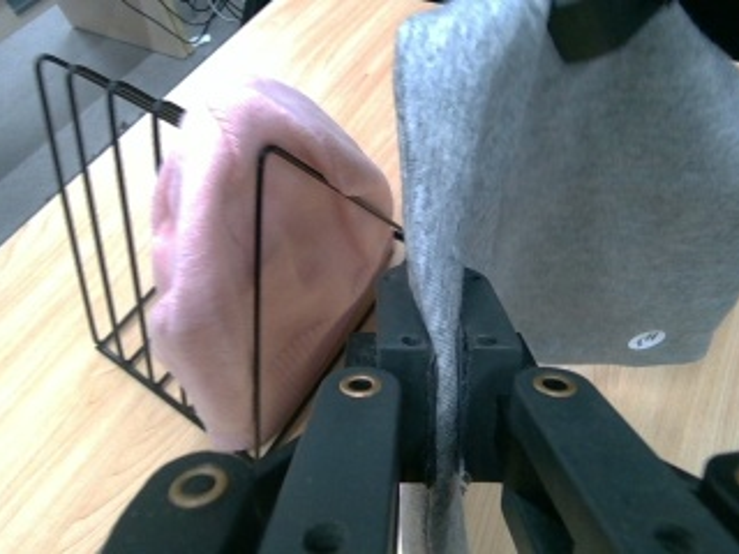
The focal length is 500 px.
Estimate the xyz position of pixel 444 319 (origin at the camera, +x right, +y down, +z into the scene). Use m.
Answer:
(0.013, 0.007, 0.084)

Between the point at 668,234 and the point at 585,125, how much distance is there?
5.7 cm

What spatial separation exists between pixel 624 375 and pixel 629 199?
0.631ft

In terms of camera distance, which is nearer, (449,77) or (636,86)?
(449,77)

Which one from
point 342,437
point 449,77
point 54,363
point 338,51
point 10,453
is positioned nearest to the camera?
point 342,437

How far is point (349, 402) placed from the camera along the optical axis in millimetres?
67

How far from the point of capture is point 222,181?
0.570 ft

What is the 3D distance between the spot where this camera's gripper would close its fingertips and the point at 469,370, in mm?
36

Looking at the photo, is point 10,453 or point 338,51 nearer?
point 10,453

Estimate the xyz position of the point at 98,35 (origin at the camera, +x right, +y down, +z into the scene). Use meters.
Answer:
(-0.937, -0.835, 1.735)

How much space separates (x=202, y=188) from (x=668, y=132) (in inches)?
5.67

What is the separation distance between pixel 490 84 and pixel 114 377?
0.348 meters

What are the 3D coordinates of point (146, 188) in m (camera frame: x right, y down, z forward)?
(-0.199, -0.080, 0.450)

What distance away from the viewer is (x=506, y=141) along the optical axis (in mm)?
97

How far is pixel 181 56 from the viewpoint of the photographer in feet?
5.246

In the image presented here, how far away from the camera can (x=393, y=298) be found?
95 mm

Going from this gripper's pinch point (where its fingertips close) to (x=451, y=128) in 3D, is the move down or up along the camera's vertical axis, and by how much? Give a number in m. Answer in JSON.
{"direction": "up", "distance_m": 0.032}

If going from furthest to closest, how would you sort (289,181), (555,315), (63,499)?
(63,499), (289,181), (555,315)

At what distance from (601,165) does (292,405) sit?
0.756 ft

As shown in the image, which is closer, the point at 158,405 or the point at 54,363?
the point at 158,405

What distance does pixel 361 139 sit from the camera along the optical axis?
1.465ft

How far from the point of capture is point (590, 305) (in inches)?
7.34

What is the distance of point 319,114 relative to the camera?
224 mm

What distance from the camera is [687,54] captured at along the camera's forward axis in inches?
4.92

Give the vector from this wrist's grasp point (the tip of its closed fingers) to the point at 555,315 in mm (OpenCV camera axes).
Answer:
(59, 7, 74)

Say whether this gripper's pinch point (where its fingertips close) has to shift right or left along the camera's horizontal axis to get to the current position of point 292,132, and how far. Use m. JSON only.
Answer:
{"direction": "left", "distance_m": 0.041}
